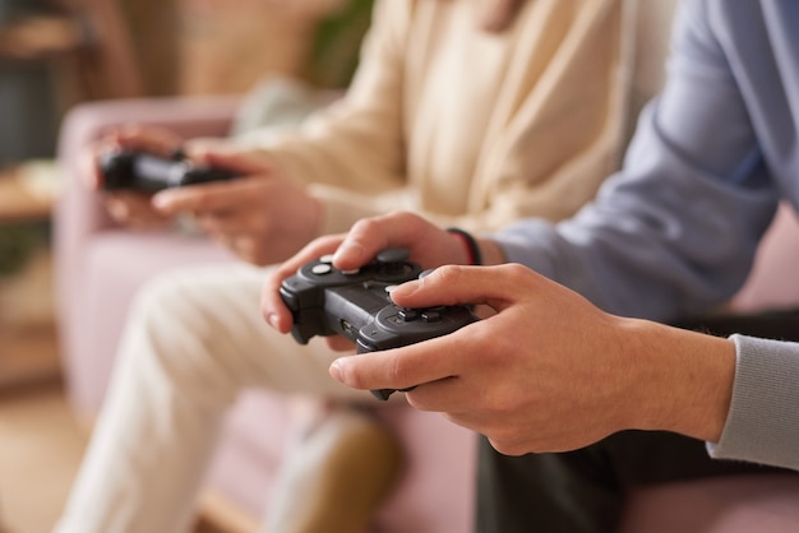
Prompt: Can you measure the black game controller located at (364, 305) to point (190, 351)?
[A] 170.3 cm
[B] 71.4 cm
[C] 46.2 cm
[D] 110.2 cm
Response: C

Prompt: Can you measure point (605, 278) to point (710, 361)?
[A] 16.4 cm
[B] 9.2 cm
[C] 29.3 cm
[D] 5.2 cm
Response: C

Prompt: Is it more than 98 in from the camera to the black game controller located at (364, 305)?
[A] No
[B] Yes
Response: A

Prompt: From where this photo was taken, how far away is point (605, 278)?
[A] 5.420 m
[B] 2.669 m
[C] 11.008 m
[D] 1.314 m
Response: D

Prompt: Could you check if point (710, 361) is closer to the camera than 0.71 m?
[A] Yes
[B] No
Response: B

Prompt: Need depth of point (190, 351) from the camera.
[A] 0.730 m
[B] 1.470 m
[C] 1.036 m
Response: B

